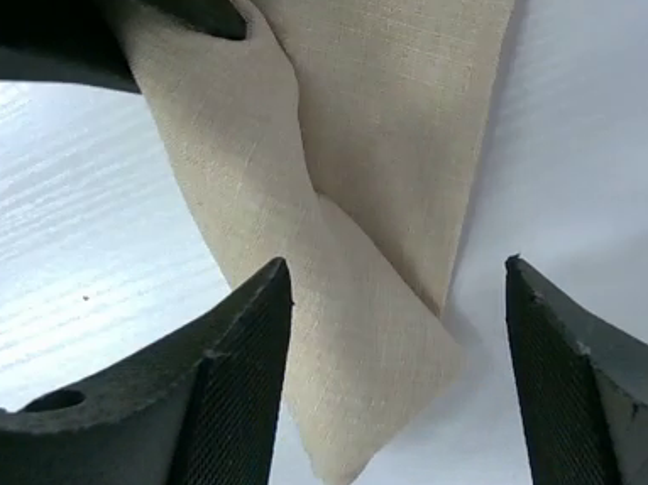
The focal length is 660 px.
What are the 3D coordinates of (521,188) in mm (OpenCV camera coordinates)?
(61, -17, 197)

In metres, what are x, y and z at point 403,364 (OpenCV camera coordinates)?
(0.025, 0.037, 0.206)

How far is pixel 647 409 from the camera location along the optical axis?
0.226 ft

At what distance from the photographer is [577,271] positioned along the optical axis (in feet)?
0.656

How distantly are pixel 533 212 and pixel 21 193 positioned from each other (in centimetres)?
18.6

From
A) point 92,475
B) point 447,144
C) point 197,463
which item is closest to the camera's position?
point 92,475

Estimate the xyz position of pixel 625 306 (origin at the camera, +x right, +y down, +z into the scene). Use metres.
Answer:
(0.094, 0.020, 0.199)

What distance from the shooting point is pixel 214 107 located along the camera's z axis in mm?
184

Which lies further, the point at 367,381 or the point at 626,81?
the point at 367,381

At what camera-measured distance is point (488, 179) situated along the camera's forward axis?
0.200m

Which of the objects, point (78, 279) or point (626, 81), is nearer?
point (626, 81)

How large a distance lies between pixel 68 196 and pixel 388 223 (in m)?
0.120

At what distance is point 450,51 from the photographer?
0.191 m

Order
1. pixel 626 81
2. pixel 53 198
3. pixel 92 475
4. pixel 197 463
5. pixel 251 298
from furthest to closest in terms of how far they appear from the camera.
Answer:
pixel 53 198, pixel 626 81, pixel 251 298, pixel 197 463, pixel 92 475

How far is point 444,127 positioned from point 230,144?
0.210ft

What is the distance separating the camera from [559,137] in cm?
18.9

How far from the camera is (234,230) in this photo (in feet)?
0.631

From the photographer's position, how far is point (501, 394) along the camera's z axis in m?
0.222

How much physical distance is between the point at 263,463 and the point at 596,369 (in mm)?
65

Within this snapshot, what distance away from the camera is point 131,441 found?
0.220 ft

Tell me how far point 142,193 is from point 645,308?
17.3 cm

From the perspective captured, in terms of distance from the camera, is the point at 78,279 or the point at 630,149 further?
the point at 78,279

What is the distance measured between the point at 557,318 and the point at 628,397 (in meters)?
0.032
